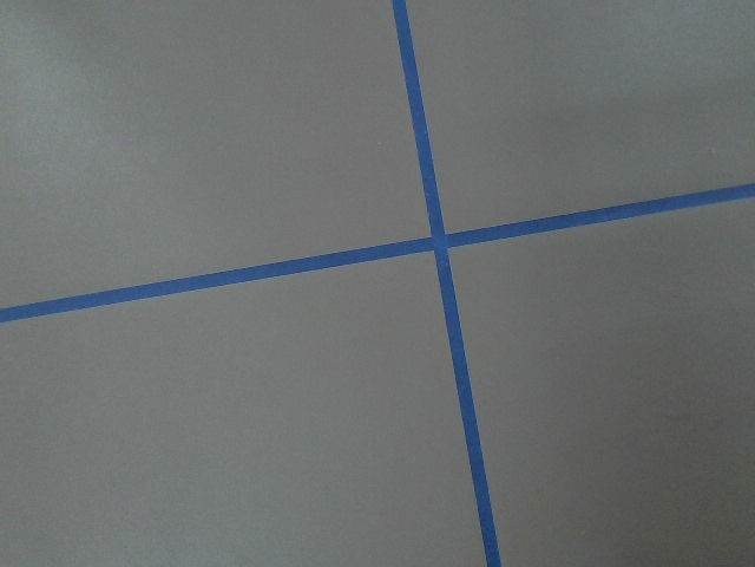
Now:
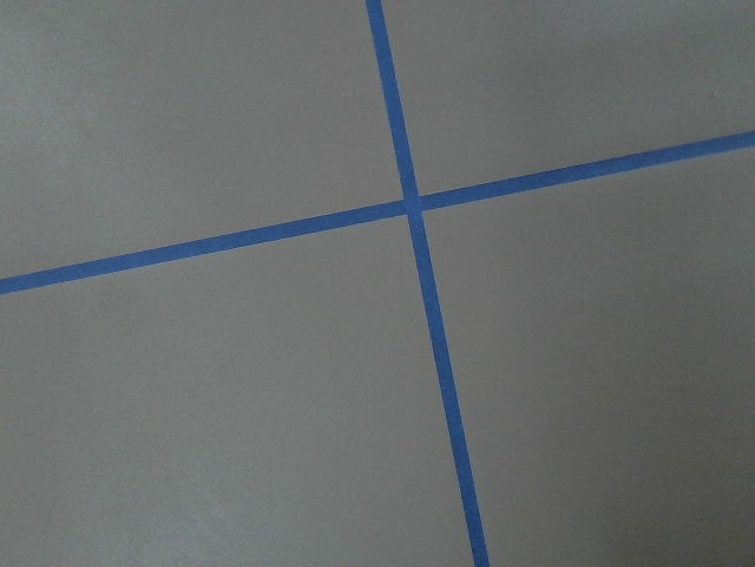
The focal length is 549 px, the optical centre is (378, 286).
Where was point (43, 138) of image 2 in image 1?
[108, 173]
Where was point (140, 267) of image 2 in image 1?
[190, 291]
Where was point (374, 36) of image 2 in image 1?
[409, 92]
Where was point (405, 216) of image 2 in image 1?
[432, 252]
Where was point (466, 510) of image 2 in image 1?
[483, 528]
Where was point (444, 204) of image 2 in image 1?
[467, 242]
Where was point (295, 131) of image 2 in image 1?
[335, 174]
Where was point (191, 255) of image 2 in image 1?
[237, 282]
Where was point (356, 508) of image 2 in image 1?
[380, 522]
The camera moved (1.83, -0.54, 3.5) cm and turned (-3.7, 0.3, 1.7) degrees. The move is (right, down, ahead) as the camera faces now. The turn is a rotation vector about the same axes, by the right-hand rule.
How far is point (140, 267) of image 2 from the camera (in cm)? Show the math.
In image 1: (190, 291)
Lens distortion: small
Without the rotation = (190, 291) rotated by (3.7, -0.3, -1.7) degrees = (186, 261)
Parallax in x = 186 - 140 = 46 px
Pixels from centre = 186 - 378 = -192 px
Depth = (focal length · move right - pixels from centre · move ahead) / parallax = (549 · 1.83 - (-192) · 3.5) / 46 = (1004.67 - (-672)) / 46 = 1676.67 / 46 = 36.4 cm
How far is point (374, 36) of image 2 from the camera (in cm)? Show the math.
In image 1: (409, 92)
Lens distortion: small
Without the rotation = (409, 92) rotated by (3.7, -0.3, -1.7) degrees = (400, 50)
Parallax in x = 400 - 374 = 26 px
Pixels from centre = 400 - 378 = 22 px
Depth = (focal length · move right - pixels from centre · move ahead) / parallax = (549 · 1.83 - 22 · 3.5) / 26 = (1004.67 - 77) / 26 = 927.67 / 26 = 35.7 cm
